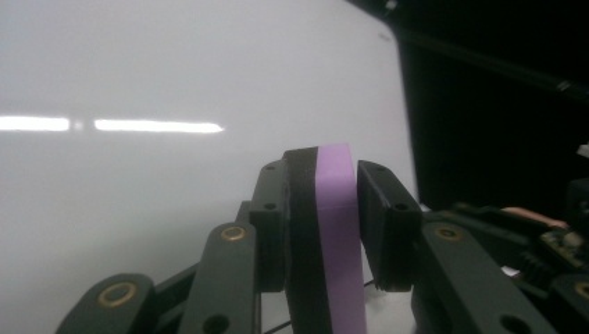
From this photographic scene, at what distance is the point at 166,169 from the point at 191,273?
11.7 cm

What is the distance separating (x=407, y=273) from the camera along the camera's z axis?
0.080m

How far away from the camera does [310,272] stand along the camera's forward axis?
4.58 inches

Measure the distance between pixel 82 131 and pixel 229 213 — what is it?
0.094 meters

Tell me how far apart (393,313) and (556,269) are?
17.5 centimetres

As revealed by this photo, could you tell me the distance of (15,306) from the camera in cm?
12.6

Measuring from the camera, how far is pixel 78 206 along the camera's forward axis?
145 millimetres

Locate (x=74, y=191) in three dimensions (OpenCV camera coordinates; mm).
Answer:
(-106, 12, 144)

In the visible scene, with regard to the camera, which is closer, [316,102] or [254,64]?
[254,64]

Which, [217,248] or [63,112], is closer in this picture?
[217,248]

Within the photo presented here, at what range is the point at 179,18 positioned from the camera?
19.1 centimetres

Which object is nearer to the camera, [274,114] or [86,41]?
[86,41]

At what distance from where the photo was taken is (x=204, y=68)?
0.654 feet

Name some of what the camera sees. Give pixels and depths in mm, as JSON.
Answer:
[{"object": "eraser", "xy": [338, 230], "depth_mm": 108}]

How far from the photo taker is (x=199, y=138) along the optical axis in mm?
191

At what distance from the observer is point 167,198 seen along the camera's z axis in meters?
0.173

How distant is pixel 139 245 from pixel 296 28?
0.696 ft

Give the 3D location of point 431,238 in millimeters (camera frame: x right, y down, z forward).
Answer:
(31, 16, 69)
